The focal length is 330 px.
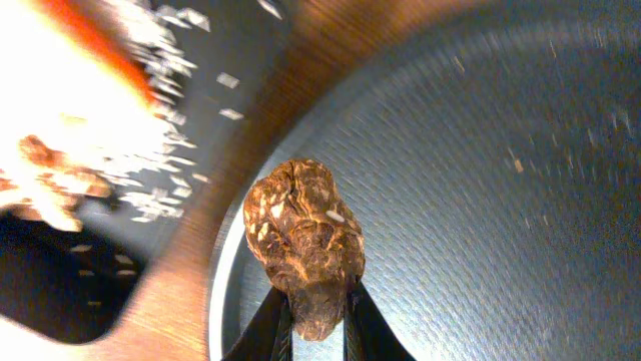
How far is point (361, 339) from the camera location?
62mm

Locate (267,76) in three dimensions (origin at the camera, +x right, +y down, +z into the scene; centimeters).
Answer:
(-2.6, -5.0, 15.6)

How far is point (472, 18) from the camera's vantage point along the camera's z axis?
5.80 inches

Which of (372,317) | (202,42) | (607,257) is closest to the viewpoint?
(372,317)

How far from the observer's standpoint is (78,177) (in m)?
0.16

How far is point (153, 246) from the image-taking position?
17.4 centimetres

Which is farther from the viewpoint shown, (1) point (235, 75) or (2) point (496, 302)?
(2) point (496, 302)

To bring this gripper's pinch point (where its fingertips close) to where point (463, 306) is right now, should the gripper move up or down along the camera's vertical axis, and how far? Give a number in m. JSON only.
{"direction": "down", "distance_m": 0.038}

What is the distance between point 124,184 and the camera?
0.543ft

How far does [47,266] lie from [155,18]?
5.34 inches

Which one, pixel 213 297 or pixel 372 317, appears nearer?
pixel 372 317

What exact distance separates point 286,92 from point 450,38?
0.08m

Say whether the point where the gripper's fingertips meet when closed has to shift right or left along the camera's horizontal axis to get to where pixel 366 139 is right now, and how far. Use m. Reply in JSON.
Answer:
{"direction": "right", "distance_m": 0.023}

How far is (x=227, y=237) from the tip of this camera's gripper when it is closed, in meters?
0.08

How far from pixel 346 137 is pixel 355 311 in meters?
0.10

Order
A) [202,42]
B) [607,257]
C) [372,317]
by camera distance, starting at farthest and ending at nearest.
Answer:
1. [607,257]
2. [202,42]
3. [372,317]

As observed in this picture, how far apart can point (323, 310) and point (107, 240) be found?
0.14 metres

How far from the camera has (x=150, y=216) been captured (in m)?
0.17

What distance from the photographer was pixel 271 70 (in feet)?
0.51

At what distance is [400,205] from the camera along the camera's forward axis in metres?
0.17

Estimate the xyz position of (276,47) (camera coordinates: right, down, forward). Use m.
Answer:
(-0.021, -0.063, 0.152)

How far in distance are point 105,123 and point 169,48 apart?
0.05m

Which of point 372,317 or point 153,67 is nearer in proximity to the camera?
point 372,317

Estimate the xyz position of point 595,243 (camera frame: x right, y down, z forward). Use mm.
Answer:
(152, 34, 178)

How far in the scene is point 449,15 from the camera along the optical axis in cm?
15.0

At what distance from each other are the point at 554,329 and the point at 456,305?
0.06m

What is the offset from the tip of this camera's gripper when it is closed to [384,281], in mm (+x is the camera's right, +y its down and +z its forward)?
(36, 22, 85)
